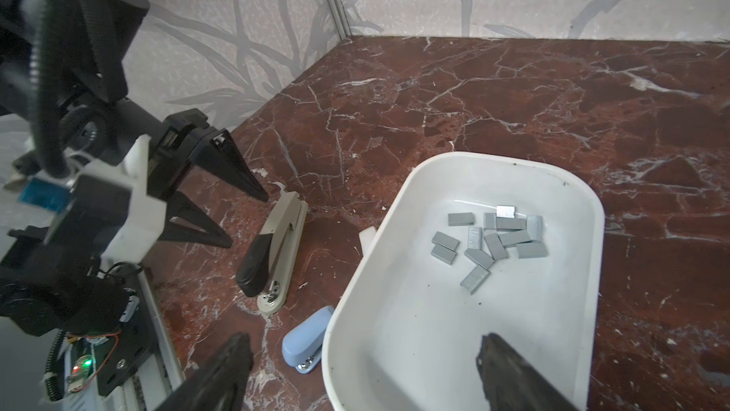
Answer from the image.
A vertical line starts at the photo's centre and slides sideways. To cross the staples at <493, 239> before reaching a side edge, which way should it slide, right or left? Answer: Right.
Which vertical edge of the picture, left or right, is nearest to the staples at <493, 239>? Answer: Right.
